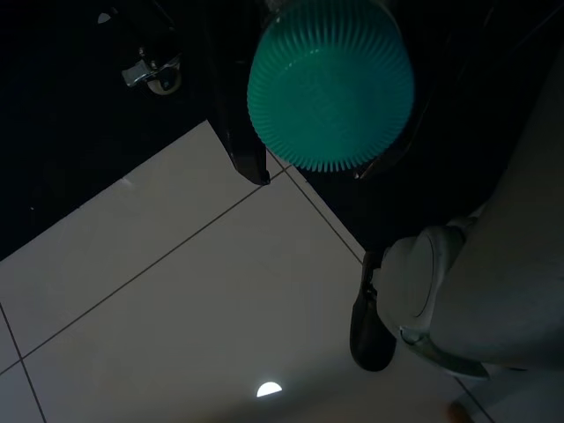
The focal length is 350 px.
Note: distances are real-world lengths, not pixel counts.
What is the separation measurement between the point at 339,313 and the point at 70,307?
51.2 cm

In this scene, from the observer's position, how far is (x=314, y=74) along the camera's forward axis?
0.06 metres

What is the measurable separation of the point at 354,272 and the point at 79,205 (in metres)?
0.57

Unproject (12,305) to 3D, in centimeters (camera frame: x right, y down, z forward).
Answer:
(-53.2, 17.5, 68.4)

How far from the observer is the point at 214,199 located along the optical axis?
27.00 inches

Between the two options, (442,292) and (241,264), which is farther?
(241,264)

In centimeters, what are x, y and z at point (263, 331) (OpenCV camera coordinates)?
(-3.3, 20.1, 60.9)

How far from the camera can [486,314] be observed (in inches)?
6.97

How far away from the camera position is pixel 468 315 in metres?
0.19

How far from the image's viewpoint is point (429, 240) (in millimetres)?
260

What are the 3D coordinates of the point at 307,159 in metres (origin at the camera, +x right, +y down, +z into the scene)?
(0.005, -0.012, 0.073)

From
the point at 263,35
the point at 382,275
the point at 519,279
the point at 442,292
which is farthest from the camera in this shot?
the point at 382,275

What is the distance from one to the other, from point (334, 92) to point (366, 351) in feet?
1.86

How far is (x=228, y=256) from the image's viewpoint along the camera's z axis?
651mm

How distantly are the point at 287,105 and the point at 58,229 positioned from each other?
795 millimetres

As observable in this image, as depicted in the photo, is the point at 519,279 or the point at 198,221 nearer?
the point at 519,279

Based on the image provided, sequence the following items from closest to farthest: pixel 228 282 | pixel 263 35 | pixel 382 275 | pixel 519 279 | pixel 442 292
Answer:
pixel 263 35 → pixel 519 279 → pixel 442 292 → pixel 382 275 → pixel 228 282

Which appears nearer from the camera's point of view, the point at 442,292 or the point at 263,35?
the point at 263,35

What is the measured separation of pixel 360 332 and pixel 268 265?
19.6 cm

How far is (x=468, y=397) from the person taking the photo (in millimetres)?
551

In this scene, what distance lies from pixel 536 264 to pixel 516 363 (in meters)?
0.07

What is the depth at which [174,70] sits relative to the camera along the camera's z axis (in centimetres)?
71.4

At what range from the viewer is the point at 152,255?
67.0 centimetres
